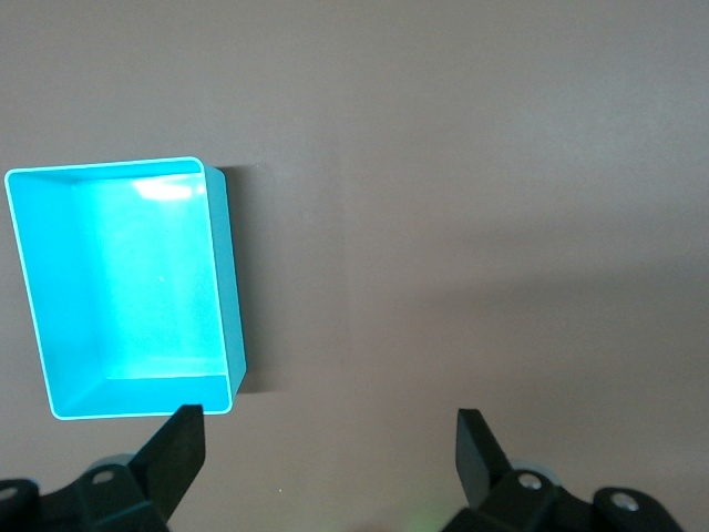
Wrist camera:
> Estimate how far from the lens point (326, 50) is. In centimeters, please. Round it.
It's roughly 56 centimeters from the lens.
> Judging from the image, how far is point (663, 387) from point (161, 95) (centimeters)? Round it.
That's roughly 83 centimeters.
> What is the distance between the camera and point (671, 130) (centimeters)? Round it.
Roughly 57 centimeters from the viewpoint.
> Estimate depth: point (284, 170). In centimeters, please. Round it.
Its depth is about 59 centimeters.
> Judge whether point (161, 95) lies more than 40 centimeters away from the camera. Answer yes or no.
Yes
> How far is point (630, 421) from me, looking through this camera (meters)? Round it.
Maybe 0.64 meters.
